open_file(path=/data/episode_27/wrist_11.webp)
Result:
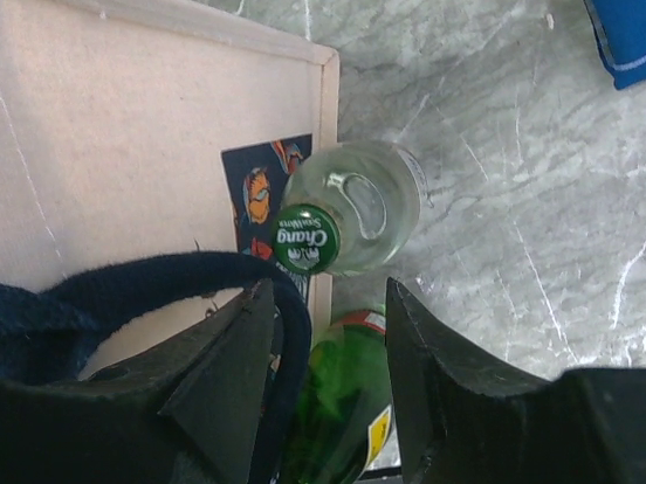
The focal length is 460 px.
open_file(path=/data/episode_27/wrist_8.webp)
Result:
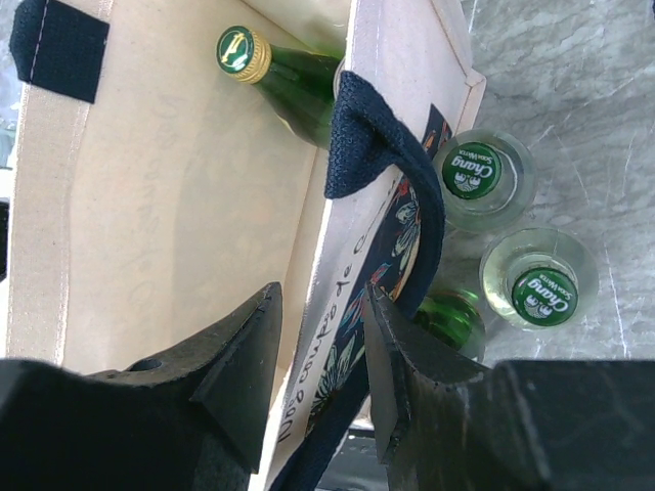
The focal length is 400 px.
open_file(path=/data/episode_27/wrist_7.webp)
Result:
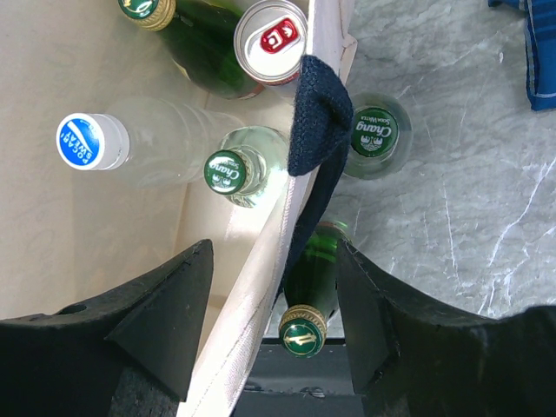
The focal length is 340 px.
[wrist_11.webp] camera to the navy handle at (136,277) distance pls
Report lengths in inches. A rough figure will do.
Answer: about 5in
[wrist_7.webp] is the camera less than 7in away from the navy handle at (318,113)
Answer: yes
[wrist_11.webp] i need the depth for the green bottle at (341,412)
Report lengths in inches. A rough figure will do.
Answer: about 9in
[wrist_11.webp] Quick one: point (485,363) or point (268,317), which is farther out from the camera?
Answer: point (268,317)
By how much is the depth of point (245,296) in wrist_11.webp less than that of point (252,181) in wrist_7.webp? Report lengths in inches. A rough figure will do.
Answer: 3in
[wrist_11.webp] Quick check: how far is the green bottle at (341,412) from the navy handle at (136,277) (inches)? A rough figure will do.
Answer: about 6in
